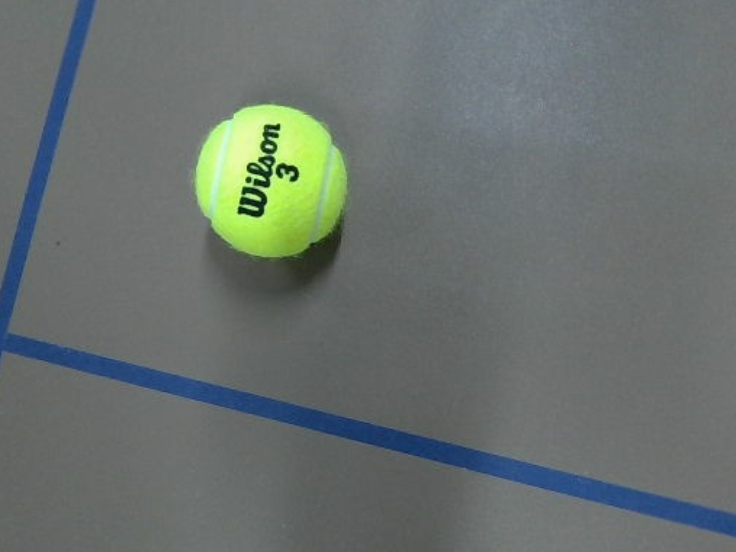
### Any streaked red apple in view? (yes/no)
No.

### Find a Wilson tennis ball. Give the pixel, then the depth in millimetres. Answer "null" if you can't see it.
(270, 180), 282 millimetres

